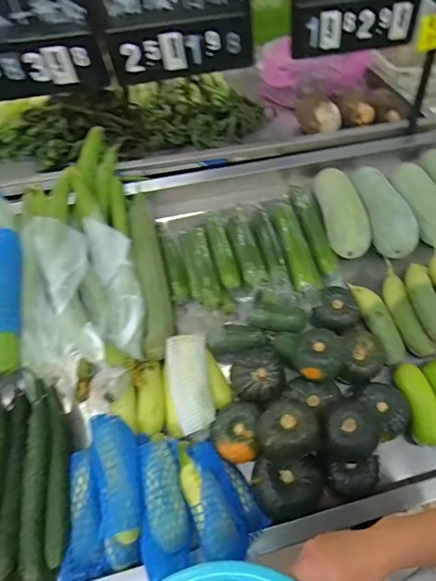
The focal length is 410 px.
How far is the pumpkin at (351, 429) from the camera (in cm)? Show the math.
Opposite edges: (351, 398), (351, 461)
True size ≈ 11.2 cm
Size in the image = 461 - 398 = 63 px
Distance from the camera = focal length * true size / size in the image = 410 * 11.2 / 63 = 72.9 cm
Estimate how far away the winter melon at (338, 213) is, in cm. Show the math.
Opposite edges: (329, 168), (357, 258)
True size ≈ 23.0 cm
Size in the image = sqrt((357 - 329)^2 + (258 - 168)^2) = 94 px
Distance from the camera = focal length * true size / size in the image = 410 * 23.0 / 94 = 100.3 cm
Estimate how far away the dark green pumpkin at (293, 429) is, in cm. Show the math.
Opposite edges: (256, 431), (320, 431)
True size ≈ 11.3 cm
Size in the image = 320 - 256 = 64 px
Distance from the camera = focal length * true size / size in the image = 410 * 11.3 / 64 = 72.4 cm
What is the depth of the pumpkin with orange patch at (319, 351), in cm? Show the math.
Opposite edges: (292, 356), (347, 356)
True size ≈ 10.7 cm
Size in the image = 347 - 292 = 55 px
Distance from the camera = focal length * true size / size in the image = 410 * 10.7 / 55 = 79.8 cm
